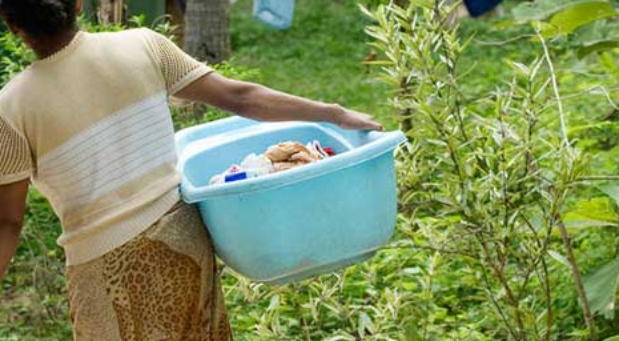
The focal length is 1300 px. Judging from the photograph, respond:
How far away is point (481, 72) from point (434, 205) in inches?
281

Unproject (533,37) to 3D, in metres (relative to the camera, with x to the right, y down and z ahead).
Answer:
(0.74, -0.44, 4.30)

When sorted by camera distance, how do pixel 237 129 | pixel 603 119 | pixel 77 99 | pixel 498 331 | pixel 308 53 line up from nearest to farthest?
pixel 77 99 → pixel 237 129 → pixel 498 331 → pixel 603 119 → pixel 308 53

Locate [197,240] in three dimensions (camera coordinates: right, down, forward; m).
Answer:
(-0.25, 0.16, 2.97)

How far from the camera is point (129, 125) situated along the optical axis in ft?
9.34

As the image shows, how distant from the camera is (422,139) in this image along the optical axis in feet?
11.9

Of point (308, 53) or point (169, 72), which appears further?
point (308, 53)

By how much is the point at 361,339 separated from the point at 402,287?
2.91ft

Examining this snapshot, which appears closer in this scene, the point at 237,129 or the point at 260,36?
the point at 237,129

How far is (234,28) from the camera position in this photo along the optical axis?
51.1 ft

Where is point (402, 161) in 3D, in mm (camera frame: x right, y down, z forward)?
(270, -25, 3770)

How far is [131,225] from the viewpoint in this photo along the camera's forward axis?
2.87 metres

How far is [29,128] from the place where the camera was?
110 inches

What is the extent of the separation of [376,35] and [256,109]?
2.23ft

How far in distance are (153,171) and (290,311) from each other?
7.30 feet

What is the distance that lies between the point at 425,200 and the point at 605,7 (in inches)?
36.7

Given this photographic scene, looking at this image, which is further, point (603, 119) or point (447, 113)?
point (603, 119)

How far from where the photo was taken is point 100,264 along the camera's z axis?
2875 millimetres

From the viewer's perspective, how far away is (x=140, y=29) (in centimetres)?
296

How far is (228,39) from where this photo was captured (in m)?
8.16

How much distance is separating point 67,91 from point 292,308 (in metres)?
2.23

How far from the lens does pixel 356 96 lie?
10.5 metres

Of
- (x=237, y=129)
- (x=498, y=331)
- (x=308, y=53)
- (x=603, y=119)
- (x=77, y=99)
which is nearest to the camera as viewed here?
(x=77, y=99)
